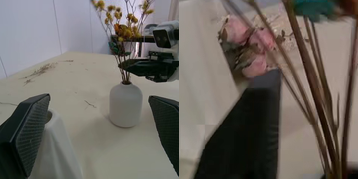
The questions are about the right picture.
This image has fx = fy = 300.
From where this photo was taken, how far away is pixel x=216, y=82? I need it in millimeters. 277 millimeters
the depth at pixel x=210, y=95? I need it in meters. 0.275 meters
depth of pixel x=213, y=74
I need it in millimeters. 275 millimeters
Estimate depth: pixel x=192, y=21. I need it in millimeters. 257 millimeters
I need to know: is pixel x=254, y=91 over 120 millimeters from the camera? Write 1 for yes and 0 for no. 0
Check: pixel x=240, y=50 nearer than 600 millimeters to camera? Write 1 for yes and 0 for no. 1
